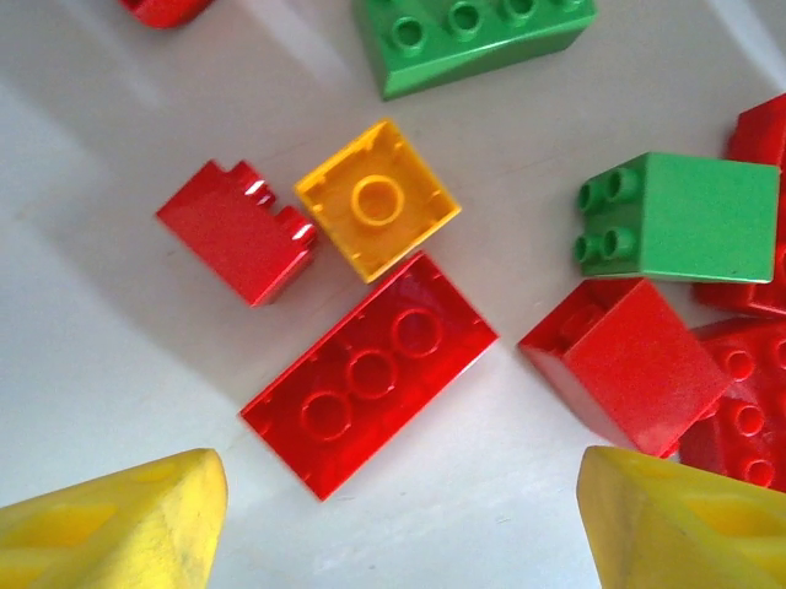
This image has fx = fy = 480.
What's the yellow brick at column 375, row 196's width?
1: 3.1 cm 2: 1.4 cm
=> 1
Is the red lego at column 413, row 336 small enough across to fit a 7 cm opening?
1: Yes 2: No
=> 1
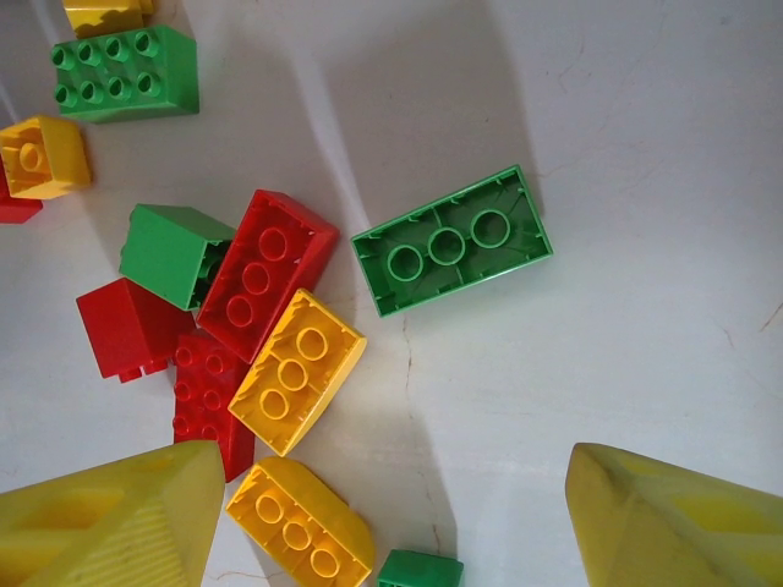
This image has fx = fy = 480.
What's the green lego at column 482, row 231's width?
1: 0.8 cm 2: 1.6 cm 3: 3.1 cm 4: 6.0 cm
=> 3
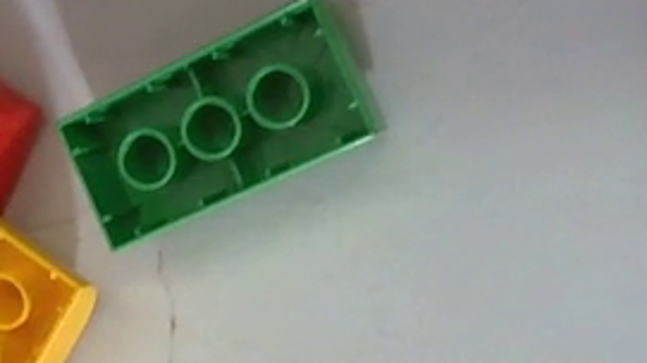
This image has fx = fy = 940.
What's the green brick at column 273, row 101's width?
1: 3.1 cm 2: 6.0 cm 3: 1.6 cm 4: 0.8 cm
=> 1
